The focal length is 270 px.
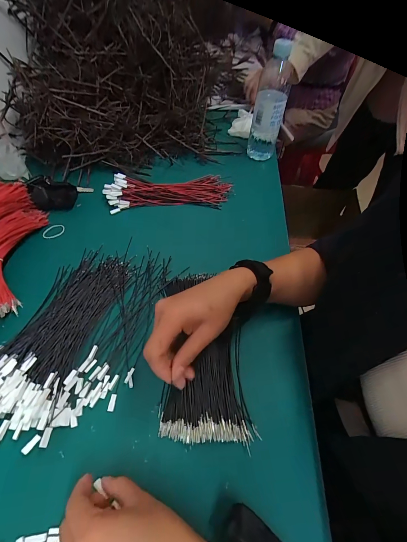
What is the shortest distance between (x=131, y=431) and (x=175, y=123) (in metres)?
0.640

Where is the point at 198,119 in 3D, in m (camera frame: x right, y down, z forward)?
(-0.012, -0.387, 0.692)

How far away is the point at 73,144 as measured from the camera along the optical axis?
56.5 cm

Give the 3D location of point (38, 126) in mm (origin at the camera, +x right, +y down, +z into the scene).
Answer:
(-326, -285, 535)

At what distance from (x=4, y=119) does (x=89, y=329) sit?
50.3 cm

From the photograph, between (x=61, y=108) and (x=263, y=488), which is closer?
(x=263, y=488)

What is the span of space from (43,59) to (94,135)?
0.790ft

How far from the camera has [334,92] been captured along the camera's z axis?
1165mm

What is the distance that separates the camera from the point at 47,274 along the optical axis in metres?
0.481

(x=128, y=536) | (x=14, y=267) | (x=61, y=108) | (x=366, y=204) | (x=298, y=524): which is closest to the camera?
(x=128, y=536)

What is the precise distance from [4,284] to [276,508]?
47.2 centimetres

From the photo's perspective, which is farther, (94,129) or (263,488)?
(94,129)

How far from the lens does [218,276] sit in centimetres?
33.2

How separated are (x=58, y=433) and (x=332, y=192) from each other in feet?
4.700

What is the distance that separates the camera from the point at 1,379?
0.325m

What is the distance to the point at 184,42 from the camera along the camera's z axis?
0.737 m

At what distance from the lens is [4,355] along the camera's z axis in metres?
0.351

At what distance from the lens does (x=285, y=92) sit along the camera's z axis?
57.7cm

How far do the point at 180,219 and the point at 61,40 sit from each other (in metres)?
0.454

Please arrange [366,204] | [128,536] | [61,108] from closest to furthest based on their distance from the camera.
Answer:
[128,536] → [61,108] → [366,204]

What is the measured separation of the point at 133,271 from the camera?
459mm

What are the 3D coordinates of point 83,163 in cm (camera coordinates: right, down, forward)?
(-26.4, -23.7, 59.8)

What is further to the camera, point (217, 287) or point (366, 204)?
point (366, 204)
